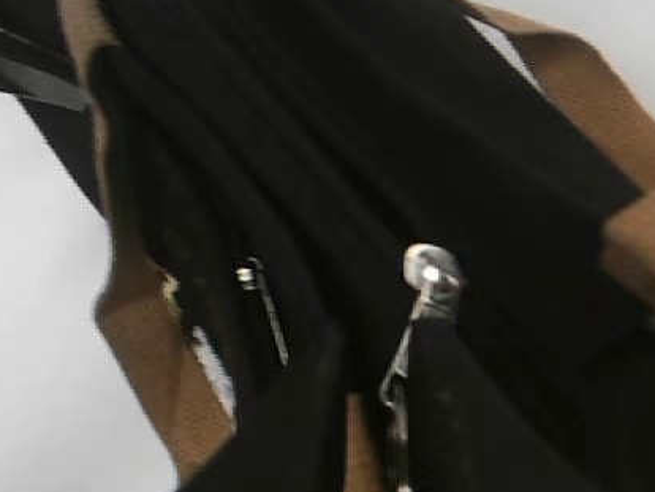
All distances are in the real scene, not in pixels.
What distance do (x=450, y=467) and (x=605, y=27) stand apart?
0.960 feet

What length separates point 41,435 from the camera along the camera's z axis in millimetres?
356

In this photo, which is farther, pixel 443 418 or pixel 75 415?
pixel 75 415

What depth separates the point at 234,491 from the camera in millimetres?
76

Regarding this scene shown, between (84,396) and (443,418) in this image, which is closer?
(443,418)

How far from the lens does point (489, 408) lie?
0.091m

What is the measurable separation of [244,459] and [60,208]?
0.322 meters

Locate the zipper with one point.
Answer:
(418, 306)

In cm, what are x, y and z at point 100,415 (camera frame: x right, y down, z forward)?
(-9.8, 7.3, 35.1)

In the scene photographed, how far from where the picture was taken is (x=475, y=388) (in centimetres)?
9.6

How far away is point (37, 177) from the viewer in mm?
386

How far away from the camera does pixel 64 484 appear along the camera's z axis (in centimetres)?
34.8

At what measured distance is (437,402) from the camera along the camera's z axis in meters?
0.094

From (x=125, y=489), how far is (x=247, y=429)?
275 millimetres

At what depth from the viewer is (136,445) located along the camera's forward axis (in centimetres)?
34.3

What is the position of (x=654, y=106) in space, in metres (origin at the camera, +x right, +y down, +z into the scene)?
(0.137, -0.058, 0.316)

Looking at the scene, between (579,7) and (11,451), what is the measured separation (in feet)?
1.042
